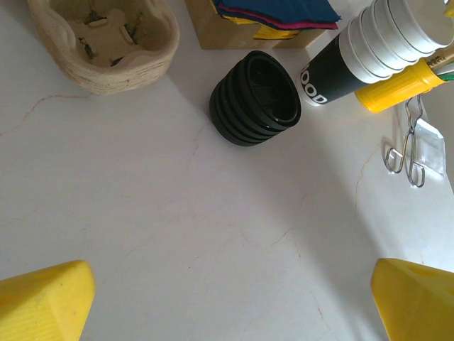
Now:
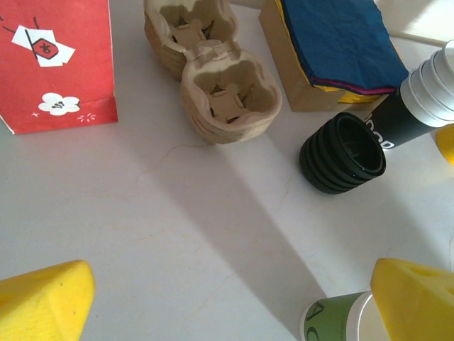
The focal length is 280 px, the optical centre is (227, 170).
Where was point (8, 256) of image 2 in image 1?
out of view
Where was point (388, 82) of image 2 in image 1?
[308, 15]
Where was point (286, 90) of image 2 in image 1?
[194, 22]
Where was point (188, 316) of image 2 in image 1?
hidden
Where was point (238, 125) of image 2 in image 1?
[119, 69]
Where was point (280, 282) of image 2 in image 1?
[190, 248]
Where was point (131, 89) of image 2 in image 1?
out of view
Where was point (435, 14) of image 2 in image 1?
out of view
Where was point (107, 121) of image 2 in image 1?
out of view
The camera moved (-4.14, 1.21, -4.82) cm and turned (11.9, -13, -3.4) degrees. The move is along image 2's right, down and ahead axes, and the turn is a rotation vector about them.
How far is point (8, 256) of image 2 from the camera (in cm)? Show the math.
Match in image 1: out of view, so can't triangulate
Estimated depth: about 25.9 cm
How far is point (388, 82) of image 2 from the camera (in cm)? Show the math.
Match in image 1: (308, 15)
Lens distortion: small
Without the rotation = (308, 15) rotated by (-11.9, 13, 3.4) degrees = (380, 80)
Disparity in x = 380 - 388 = -8 px, too small to triangulate
Estimated depth: about 41.5 cm
